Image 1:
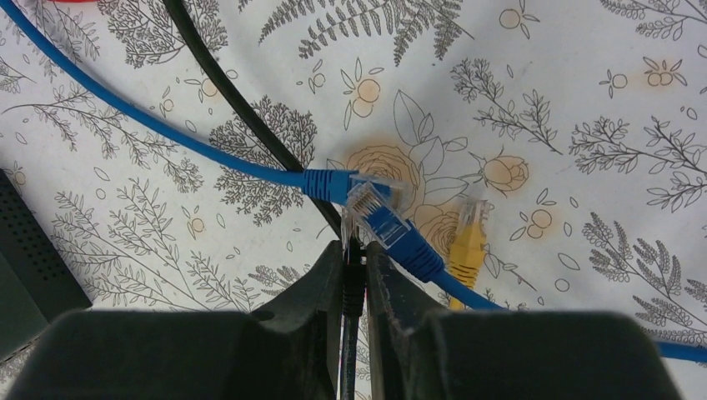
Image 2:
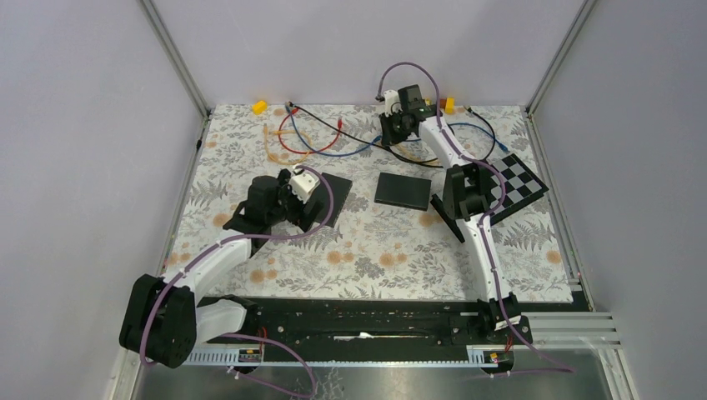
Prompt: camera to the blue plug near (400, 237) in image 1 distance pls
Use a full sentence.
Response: The blue plug near (400, 237) in image 1 is at a depth of 0.123 m.

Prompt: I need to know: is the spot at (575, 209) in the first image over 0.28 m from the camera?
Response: no

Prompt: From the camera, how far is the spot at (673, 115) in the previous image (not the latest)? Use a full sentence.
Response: Relative to the camera, the spot at (673, 115) in the previous image (not the latest) sits at a depth of 0.146 m.

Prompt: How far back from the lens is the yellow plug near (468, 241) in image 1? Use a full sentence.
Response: The distance from the camera to the yellow plug near (468, 241) in image 1 is 0.159 m.

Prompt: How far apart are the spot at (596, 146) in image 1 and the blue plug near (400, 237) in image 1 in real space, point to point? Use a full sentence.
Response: Measured in 3D, the distance from the spot at (596, 146) in image 1 to the blue plug near (400, 237) in image 1 is 0.099 m.

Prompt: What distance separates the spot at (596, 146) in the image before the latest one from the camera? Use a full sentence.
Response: From the lens, the spot at (596, 146) in the image before the latest one is about 0.153 m away.

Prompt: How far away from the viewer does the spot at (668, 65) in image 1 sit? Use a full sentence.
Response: In camera coordinates, the spot at (668, 65) in image 1 has a depth of 0.144 m.

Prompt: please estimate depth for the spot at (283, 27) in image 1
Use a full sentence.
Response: The z-distance from the camera to the spot at (283, 27) in image 1 is 0.170 m.

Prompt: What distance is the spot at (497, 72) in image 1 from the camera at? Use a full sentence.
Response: From where the picture was taken, the spot at (497, 72) in image 1 is about 0.156 m away.

